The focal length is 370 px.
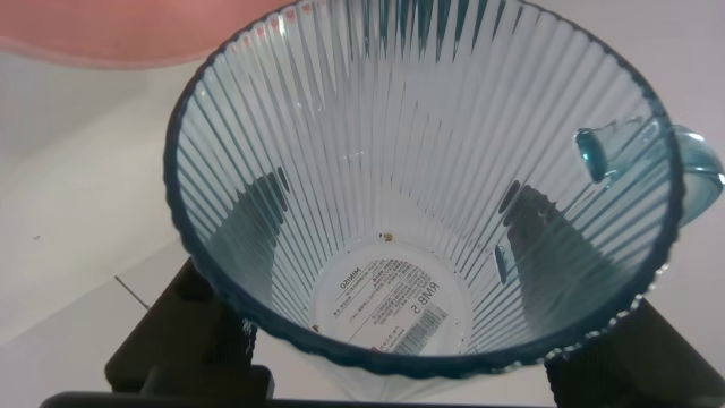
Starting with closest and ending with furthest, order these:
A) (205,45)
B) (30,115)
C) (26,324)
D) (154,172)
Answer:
(205,45) → (30,115) → (154,172) → (26,324)

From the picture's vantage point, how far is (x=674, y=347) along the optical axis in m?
0.070

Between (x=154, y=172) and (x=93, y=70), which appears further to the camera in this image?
(x=154, y=172)

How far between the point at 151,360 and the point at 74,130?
205mm

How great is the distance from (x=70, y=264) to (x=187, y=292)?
0.395 metres

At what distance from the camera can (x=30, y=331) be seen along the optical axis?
0.437 m

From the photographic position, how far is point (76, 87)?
18.5cm

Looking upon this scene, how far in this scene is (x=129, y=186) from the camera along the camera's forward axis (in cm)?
33.2

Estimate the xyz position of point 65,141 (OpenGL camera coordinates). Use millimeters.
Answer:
(-172, 39, -212)

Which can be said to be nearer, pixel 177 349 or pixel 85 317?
pixel 177 349

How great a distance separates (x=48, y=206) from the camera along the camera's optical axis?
0.838 feet

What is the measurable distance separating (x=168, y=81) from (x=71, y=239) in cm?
19.6

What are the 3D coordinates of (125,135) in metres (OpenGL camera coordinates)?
(-0.166, 0.051, -0.258)

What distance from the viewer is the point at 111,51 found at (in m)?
0.083

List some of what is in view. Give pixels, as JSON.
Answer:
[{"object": "ribbed light-blue cup", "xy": [425, 193]}]

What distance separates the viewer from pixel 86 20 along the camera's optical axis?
8.1cm

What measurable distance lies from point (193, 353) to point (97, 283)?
0.552 m

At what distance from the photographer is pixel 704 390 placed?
0.064 meters
